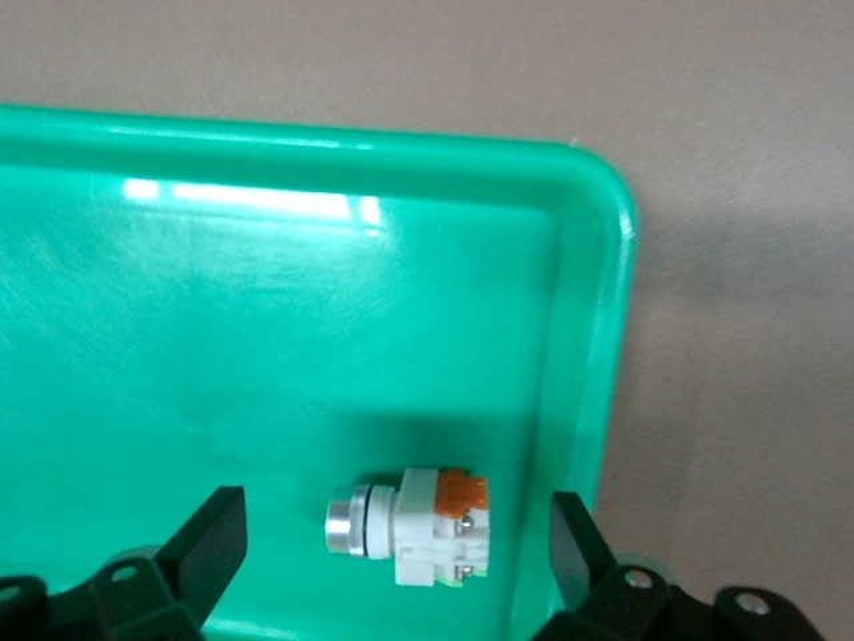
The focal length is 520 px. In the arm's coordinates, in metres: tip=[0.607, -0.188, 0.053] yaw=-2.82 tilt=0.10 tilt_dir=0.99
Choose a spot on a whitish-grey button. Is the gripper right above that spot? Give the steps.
Whitish-grey button: at (415, 525)
Where the gripper would land: (417, 452)
Gap right in the image ≈ 0.003 m
Gap up in the image ≈ -0.014 m
Image right, in the arm's axes = (cos(yaw), sin(yaw)) = (cos(-2.82), sin(-2.82)) = (-0.949, -0.316)
Image up, in the arm's axes = (-sin(yaw), cos(yaw)) = (0.316, -0.949)
Move = gap right × image right + gap up × image up = 0.003 × (-0.949, -0.316) + (-0.014) × (0.316, -0.949) = (-0.007, 0.012) m
Target = tip + move = (0.607, -0.188) + (-0.007, 0.012) = (0.600, -0.176) m
Length of the move = √((-0.007)² + 0.012²) = 0.014 m
Lined up (within 0.02 m)? 0.014 < 0.02, so yes
